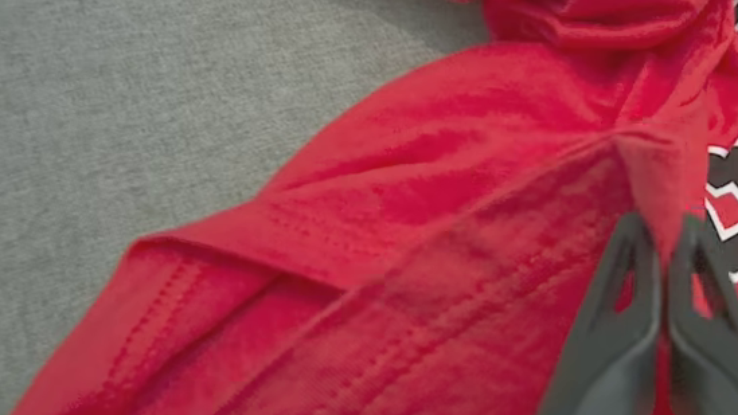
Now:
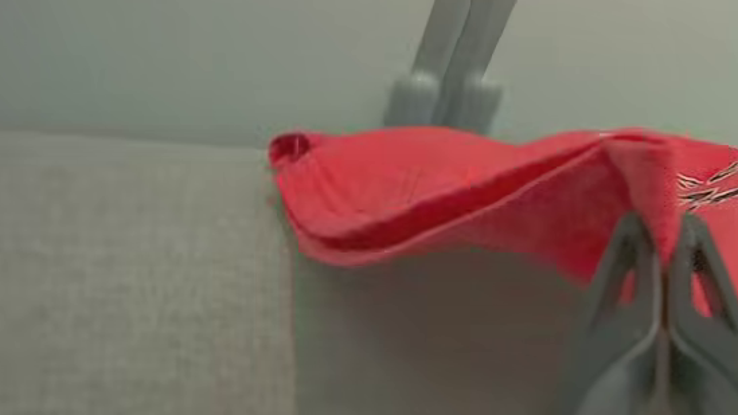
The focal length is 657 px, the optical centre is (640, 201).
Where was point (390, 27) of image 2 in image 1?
out of view
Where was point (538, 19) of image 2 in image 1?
out of view
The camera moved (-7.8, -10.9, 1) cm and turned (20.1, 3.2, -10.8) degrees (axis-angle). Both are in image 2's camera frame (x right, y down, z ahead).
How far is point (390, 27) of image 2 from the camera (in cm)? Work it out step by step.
Match in image 1: out of view, so can't triangulate
Estimated depth ≈ 49.7 cm
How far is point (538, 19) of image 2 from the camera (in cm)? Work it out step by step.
Match in image 1: out of view, so can't triangulate
Estimated depth ≈ 55.9 cm
